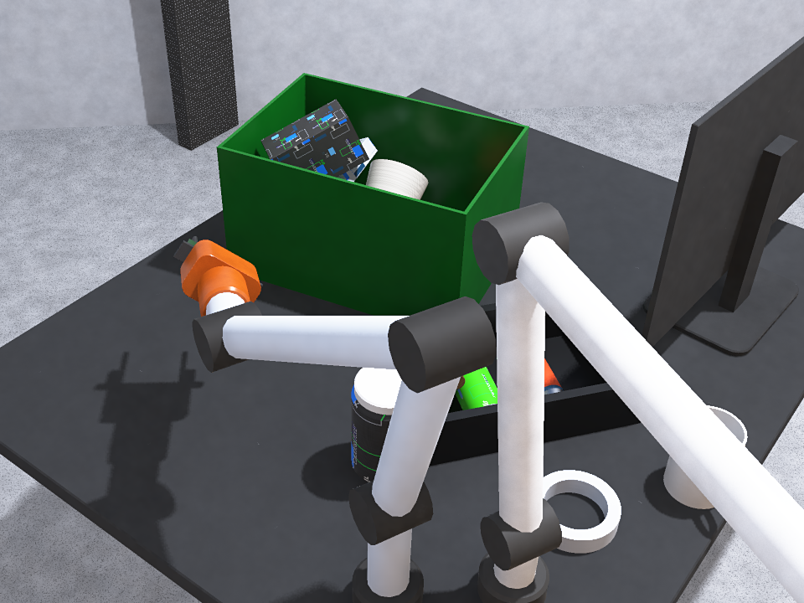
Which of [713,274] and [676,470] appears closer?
[676,470]

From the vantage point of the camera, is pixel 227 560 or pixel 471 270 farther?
pixel 471 270

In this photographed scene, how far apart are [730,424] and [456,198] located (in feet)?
1.969

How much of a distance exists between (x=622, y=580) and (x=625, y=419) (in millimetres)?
246

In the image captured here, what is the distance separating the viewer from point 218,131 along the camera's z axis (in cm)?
337.0

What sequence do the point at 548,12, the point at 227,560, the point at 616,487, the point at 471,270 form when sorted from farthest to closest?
the point at 548,12 > the point at 471,270 > the point at 616,487 > the point at 227,560

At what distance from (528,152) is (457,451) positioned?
78.3 cm

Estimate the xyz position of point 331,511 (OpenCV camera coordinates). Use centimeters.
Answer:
(-8.5, 25.2, 121.7)

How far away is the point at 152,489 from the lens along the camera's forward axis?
123.5cm

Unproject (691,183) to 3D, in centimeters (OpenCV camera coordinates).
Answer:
(33.8, -13.8, 118.5)

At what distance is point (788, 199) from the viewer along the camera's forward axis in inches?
62.93

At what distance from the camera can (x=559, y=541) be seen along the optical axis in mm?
1063

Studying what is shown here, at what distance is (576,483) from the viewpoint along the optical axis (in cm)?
123.9

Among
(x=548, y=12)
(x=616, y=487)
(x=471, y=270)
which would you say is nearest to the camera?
(x=616, y=487)

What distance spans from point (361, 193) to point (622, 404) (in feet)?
1.463

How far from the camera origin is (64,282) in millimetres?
2753

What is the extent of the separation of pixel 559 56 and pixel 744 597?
204.1cm

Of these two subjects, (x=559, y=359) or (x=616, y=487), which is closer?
(x=616, y=487)

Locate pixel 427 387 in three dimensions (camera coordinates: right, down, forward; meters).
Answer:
(0.020, 0.066, 0.783)

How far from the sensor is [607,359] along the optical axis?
793 millimetres

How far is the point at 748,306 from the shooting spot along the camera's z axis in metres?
1.528

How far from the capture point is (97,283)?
2755 millimetres

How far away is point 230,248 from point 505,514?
0.692 meters
